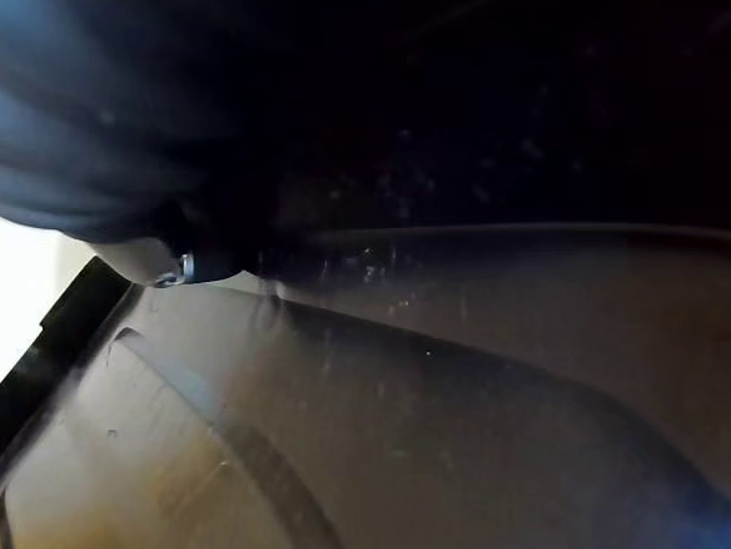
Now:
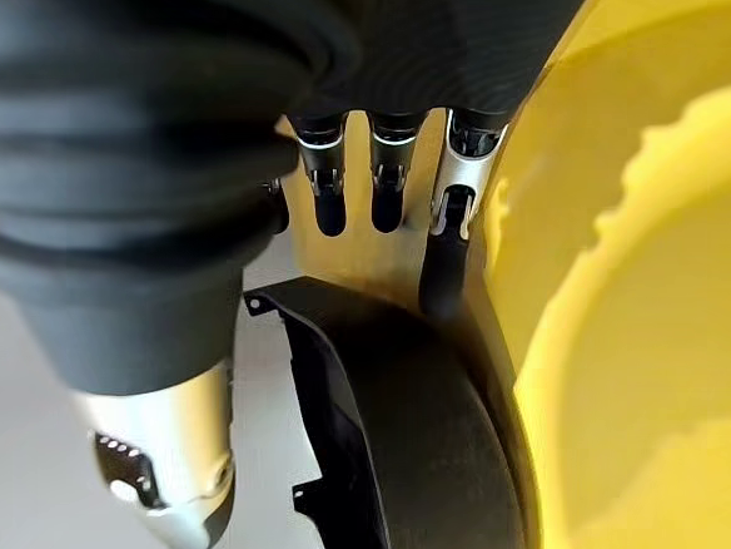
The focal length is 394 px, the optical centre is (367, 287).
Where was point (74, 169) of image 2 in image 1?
moved
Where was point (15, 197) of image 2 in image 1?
moved
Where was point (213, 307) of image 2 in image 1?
on the gripper
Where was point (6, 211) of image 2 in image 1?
moved
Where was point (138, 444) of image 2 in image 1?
moved
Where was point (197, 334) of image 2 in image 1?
on the gripper
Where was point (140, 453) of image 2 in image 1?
moved
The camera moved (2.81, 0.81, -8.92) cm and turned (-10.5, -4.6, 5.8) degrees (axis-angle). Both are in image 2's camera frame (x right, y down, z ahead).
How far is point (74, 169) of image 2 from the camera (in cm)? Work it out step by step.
Match in image 1: it moved, so can't triangulate
Estimated depth ≈ 4.3 cm
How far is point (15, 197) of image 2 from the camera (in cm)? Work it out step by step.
Match in image 1: it moved, so can't triangulate
Estimated depth ≈ 4.4 cm
